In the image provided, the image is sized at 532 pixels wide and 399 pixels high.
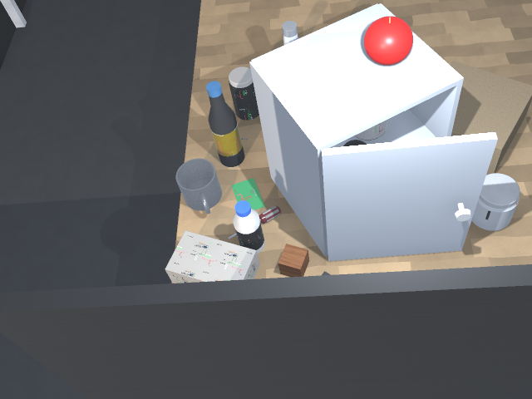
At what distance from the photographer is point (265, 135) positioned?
3.844ft

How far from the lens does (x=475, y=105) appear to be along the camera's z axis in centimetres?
123.6

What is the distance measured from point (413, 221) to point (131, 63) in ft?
6.02

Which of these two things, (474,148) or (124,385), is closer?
(124,385)

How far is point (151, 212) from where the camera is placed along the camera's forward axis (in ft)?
6.77

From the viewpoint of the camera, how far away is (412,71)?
38.04 inches

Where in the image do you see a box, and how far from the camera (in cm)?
(210, 260), 113.6 cm

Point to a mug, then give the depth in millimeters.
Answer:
(197, 179), 1321 millimeters

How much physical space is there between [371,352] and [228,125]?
71.3cm

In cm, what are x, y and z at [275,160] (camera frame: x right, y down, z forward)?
(2.0, -8.0, 119.2)

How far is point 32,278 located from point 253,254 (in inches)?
45.30

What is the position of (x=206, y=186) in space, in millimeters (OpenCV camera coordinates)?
(-126, -27, 1220)

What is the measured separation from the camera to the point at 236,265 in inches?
44.21

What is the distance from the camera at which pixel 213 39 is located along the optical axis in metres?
1.61

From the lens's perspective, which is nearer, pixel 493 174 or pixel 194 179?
pixel 493 174

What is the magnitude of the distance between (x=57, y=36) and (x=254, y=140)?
175.5 cm

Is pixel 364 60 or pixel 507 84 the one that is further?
pixel 507 84

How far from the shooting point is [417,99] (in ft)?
3.05

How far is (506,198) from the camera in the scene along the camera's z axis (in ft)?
3.60
